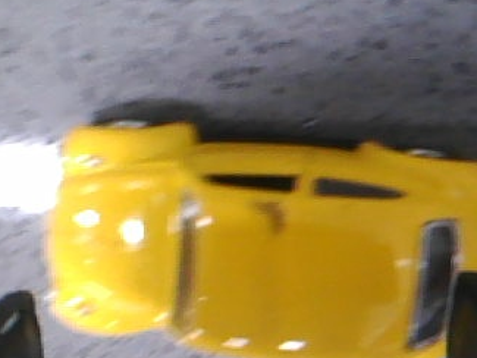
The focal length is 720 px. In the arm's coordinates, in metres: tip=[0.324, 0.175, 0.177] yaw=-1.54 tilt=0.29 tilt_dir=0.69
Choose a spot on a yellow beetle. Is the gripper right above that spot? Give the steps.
Yellow beetle: at (267, 253)
Spot straight below the gripper: (279, 286)
Error right in the picture ≈ -0.002 m
Error up in the picture ≈ 0.007 m
Picture right, in the arm's axes = (cos(yaw), sin(yaw)) = (cos(-1.54), sin(-1.54)) = (0.031, -1.000)
Picture up, in the arm's axes = (-sin(yaw), cos(yaw)) = (1.000, 0.031)
Move = error right × picture right + error up × picture up = -0.002 × (0.031, -1.000) + 0.007 × (1.000, 0.031) = (0.007, 0.002) m
Target = tip + move = (0.324, 0.175) + (0.007, 0.002) = (0.331, 0.177) m
Distance to move = √(0.007² + 0.002²) = 0.007 m
Lined up (within 0.02 m)? 0.007 < 0.02, so yes
